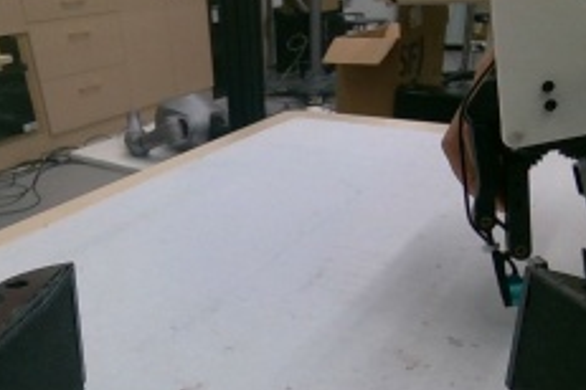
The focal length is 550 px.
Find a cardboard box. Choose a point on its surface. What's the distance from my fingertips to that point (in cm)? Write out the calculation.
Where the fingertips would meet: pixel (288, 304), depth ~ 11.4 cm
Cardboard box: pixel (389, 56), depth ~ 220.2 cm
Forward = object depth - fingertip depth = 220.2 - 11.4 = 208.8 cm
Right of the fingertips ~ 58.4 cm
Down from the fingertips ~ -85.5 cm
Distance = sqrt(forward**2 + right**2 + down**2) = sqrt(208.8**2 + 58.4**2 + (-85.5)**2) = 233.1 cm
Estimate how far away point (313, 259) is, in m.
0.386
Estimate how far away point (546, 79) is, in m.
0.204
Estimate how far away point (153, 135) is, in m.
2.606
